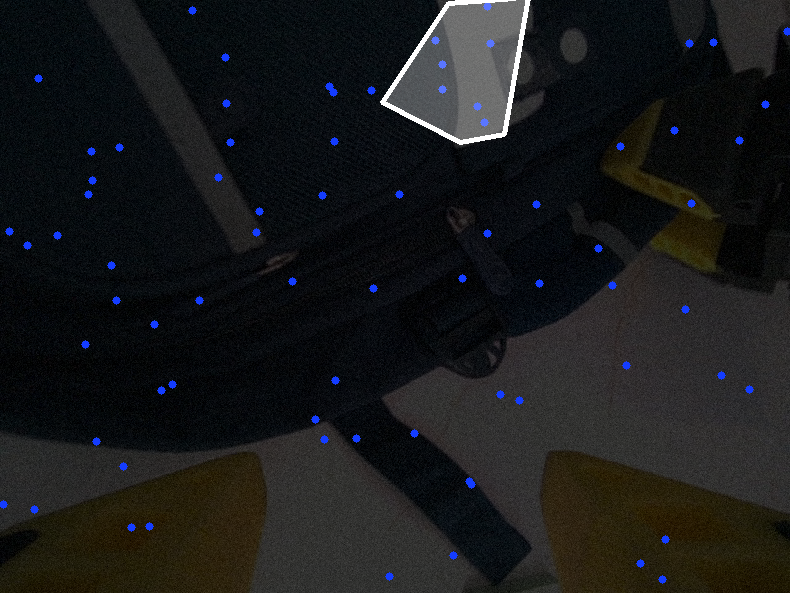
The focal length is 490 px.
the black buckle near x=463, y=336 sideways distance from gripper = 2.3 centimeters right
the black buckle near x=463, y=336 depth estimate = 18.5 centimeters
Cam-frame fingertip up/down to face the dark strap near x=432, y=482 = down
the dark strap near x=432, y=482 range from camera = 20.9 centimeters
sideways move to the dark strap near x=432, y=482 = 1.3 centimeters right
